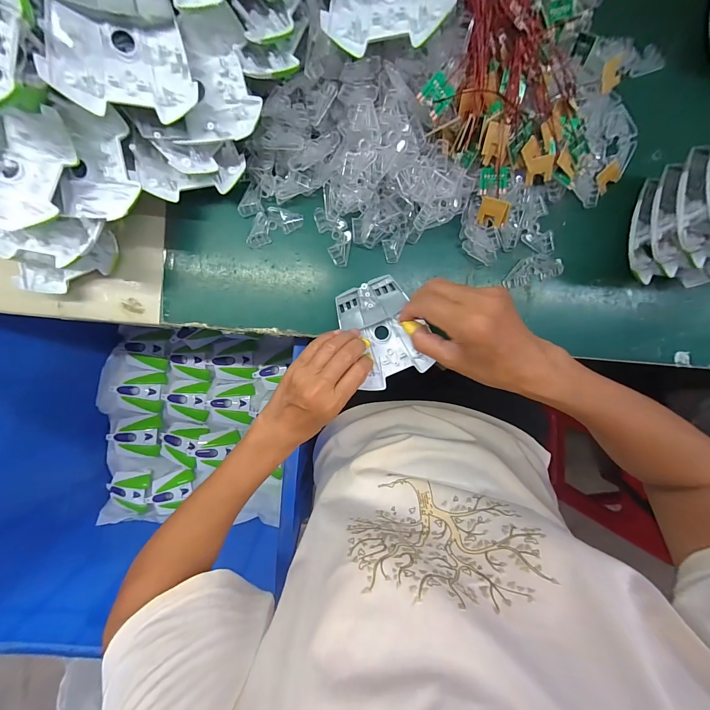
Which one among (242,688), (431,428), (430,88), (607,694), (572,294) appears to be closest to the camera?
(607,694)

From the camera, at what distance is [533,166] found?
32.0 centimetres

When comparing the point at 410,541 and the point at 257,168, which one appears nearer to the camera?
the point at 410,541

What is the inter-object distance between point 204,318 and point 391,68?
297mm

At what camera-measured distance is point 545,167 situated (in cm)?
31.9

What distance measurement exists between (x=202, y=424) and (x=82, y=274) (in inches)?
18.40

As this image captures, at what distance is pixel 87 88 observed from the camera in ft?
0.788

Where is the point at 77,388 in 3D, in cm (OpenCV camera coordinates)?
(-54.8, 6.7, 61.0)

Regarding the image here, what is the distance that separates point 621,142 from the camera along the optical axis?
326mm

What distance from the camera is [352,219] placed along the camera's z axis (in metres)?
0.328

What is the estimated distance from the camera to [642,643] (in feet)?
0.612

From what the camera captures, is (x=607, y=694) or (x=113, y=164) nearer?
(x=607, y=694)

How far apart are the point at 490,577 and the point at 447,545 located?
44 millimetres

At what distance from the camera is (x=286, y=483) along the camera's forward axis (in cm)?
42.2

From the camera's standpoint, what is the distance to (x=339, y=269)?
1.128ft

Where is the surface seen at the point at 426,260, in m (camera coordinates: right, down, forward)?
(0.080, -0.106, 0.345)

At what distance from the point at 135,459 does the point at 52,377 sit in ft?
0.800

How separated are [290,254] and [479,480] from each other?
343 millimetres

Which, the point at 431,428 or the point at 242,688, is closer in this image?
the point at 242,688

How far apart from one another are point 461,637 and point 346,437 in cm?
27.7

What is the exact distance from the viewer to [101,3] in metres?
0.235

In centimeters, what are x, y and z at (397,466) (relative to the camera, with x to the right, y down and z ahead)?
(5.3, 14.0, 38.5)

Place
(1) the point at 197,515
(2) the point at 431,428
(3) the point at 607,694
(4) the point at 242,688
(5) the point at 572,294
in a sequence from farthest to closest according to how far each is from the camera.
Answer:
1. (2) the point at 431,428
2. (5) the point at 572,294
3. (1) the point at 197,515
4. (4) the point at 242,688
5. (3) the point at 607,694
